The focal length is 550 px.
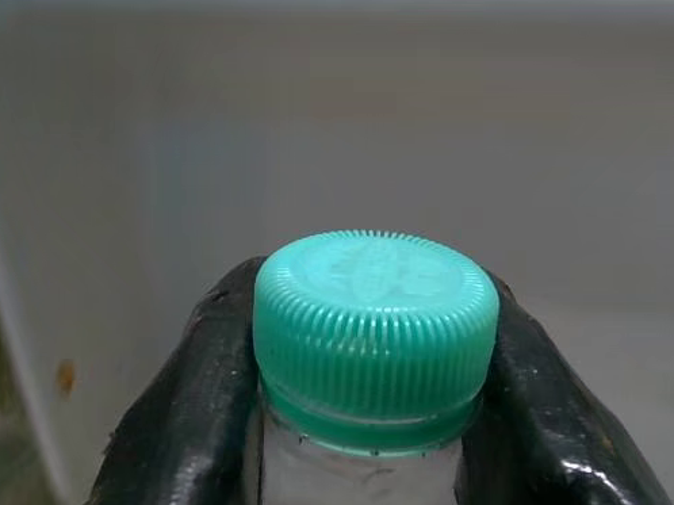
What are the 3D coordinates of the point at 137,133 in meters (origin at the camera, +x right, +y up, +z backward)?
(-0.078, 0.046, -0.209)

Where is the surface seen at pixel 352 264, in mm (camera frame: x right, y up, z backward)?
(2, -2, -74)

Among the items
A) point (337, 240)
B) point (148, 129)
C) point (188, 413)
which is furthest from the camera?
point (148, 129)

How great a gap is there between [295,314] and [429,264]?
0.022 meters

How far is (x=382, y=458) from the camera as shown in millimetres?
65

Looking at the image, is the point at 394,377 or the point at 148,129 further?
the point at 148,129

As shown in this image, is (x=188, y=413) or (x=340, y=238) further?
(x=340, y=238)

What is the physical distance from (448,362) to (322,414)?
0.016 m

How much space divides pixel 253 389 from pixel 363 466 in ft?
0.055

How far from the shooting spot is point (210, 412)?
0.188 feet

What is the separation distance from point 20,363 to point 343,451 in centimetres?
18.7

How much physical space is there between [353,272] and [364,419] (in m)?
0.019

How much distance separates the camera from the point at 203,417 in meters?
0.057

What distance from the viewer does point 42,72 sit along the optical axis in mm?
173

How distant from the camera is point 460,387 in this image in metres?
0.064

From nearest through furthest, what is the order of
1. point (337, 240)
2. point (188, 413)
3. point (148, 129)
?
point (188, 413) < point (337, 240) < point (148, 129)

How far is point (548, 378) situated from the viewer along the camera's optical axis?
6.4cm

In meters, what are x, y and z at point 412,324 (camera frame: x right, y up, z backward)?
(0.008, -0.008, -0.061)

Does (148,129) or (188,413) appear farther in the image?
(148,129)

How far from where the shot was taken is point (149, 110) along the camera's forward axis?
202 millimetres

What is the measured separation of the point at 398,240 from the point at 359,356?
0.028 meters

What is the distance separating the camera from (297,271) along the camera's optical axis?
0.233ft

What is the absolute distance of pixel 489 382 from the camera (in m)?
0.068
